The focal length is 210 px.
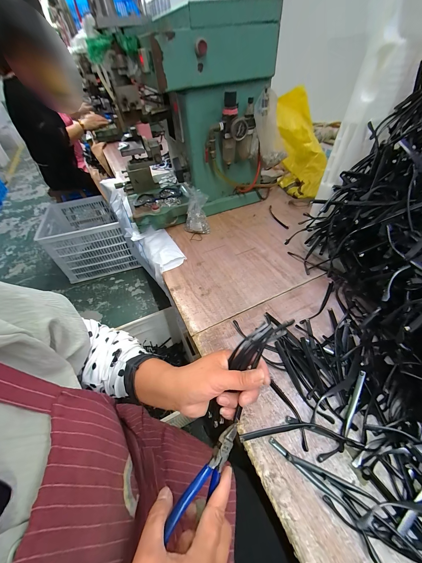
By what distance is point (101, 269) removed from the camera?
63.62 inches

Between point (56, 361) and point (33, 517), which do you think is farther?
point (56, 361)

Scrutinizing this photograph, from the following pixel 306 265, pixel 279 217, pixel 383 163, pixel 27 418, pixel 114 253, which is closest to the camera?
pixel 27 418

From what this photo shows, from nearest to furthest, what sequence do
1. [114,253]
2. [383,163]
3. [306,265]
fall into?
[383,163] → [306,265] → [114,253]

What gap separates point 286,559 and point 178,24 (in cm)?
91.1

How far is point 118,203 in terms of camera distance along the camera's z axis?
0.922 m

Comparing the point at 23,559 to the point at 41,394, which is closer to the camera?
the point at 23,559

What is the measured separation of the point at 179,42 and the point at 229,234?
0.404 meters

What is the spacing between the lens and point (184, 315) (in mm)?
448

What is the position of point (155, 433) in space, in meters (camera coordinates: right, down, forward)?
(-0.100, 0.272, 0.370)

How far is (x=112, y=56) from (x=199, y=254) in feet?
1.635

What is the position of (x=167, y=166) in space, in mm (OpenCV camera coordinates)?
(-204, -531, 1011)

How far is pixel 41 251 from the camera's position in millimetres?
2074

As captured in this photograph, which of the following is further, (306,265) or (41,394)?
(306,265)

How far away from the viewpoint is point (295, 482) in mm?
260

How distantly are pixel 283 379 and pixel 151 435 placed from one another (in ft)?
0.815

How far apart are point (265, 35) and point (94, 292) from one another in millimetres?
1576

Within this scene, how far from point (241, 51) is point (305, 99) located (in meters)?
0.275

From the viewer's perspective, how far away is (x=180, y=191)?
682 millimetres

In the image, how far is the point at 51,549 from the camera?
5.71 inches

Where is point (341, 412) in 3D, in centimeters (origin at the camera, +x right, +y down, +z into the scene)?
(19.1, 19.2, 30.5)

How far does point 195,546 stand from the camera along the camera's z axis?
170 mm

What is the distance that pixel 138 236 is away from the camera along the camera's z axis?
2.137 ft
